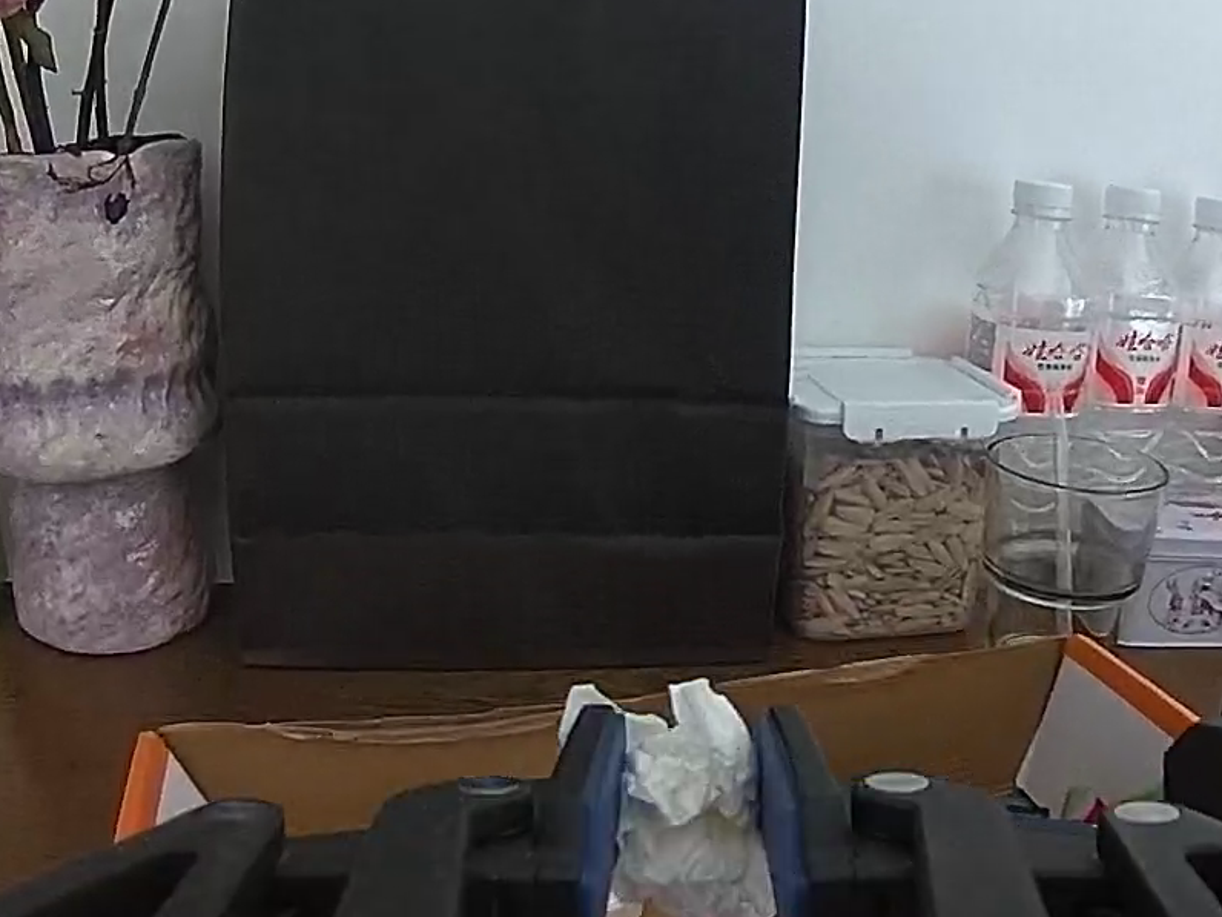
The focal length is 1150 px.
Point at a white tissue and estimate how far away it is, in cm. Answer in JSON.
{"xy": [690, 848], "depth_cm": 12.8}
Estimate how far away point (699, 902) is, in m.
0.129
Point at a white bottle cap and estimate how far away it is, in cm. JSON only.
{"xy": [1030, 197], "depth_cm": 58.2}
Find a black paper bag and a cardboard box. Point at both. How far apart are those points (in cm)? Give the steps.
Black paper bag: pixel (511, 175), depth ≈ 47.3 cm
Cardboard box: pixel (1049, 710), depth ≈ 41.6 cm
Offset across the image ≈ 30.3 cm
Depth offset = 47.3 − 41.6 = 5.7 cm
Total distance = √(offset across the image² + depth offset²) = √(30.3² + 5.7²) = 30.8 cm
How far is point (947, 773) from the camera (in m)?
0.415
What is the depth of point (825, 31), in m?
0.578
